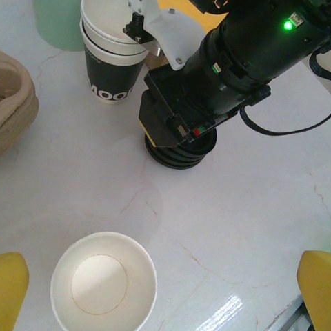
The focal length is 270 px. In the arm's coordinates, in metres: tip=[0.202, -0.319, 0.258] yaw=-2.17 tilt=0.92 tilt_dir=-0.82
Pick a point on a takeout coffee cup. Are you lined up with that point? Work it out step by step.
Takeout coffee cup: at (103, 290)
Where the gripper would land if it went straight down: (103, 285)
Offset right in the image: about 0.000 m
Offset up in the image: about -0.006 m
Image right, in the arm's axes = (cos(yaw), sin(yaw)) = (cos(-2.17), sin(-2.17)) = (-0.564, -0.826)
Image up, in the arm's axes = (-sin(yaw), cos(yaw)) = (0.826, -0.564)
Move = offset right * image right + offset up * image up = 0.000 * (-0.564, -0.826) + (-0.006) * (0.826, -0.564) = (-0.005, 0.003) m
New position = tip + move = (0.202, -0.319) + (-0.005, 0.003) = (0.197, -0.316) m
Length of the move = sqrt((-0.005)^2 + 0.003^2) = 0.006 m
Lined up (within 0.02 m)? 0.006 < 0.02, so yes
